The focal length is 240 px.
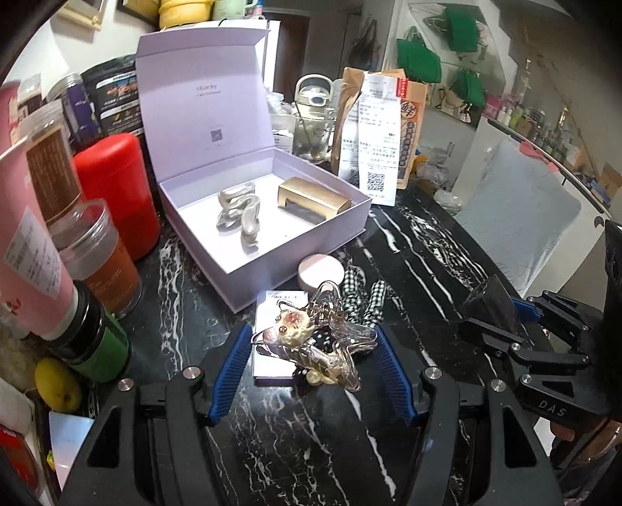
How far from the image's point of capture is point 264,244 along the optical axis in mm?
298

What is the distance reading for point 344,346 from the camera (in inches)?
4.02

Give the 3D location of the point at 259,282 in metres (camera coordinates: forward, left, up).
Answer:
(0.231, 0.049, -0.019)

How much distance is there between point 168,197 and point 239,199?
0.098m

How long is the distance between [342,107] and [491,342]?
43.3cm

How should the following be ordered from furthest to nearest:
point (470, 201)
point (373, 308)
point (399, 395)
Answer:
point (470, 201) → point (373, 308) → point (399, 395)

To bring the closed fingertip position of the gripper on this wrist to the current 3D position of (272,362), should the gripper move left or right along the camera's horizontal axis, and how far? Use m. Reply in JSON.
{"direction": "left", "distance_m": 0.031}

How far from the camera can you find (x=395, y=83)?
31.0cm

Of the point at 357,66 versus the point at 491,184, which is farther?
the point at 357,66

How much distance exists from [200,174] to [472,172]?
5.909 feet

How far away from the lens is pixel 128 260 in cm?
20.2

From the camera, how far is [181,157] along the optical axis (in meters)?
0.295

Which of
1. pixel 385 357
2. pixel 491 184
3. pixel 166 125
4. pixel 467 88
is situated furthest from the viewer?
pixel 467 88

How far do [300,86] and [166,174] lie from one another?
1.339 ft

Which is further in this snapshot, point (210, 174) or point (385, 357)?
point (210, 174)

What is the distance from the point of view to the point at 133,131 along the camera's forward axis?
238mm

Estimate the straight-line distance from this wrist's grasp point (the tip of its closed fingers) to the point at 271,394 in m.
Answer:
0.097

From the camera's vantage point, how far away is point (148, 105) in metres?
0.228

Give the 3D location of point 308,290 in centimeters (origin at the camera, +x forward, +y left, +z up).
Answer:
(24.7, 0.2, -2.8)

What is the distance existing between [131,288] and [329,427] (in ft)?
0.780

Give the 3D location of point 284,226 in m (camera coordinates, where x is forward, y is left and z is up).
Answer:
(0.327, 0.035, 0.051)

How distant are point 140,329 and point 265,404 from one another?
15.0 centimetres

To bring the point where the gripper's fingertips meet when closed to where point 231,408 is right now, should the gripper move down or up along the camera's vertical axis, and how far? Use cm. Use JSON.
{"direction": "down", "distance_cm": 8.6}

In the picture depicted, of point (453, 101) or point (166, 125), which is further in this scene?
point (453, 101)

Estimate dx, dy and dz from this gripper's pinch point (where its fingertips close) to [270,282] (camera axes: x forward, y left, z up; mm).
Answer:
(113, 41, 15)

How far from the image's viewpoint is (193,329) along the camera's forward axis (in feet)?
0.688

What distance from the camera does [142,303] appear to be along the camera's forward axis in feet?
0.712
